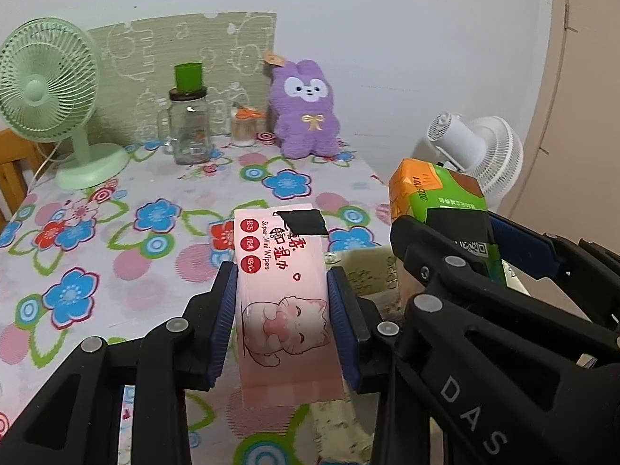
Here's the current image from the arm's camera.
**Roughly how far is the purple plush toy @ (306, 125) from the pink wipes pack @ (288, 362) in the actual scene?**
approximately 49.5 centimetres

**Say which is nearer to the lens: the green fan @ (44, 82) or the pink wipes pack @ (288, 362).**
the pink wipes pack

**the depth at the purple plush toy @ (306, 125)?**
approximately 54.9 centimetres

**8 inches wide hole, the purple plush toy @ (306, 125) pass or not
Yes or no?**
yes

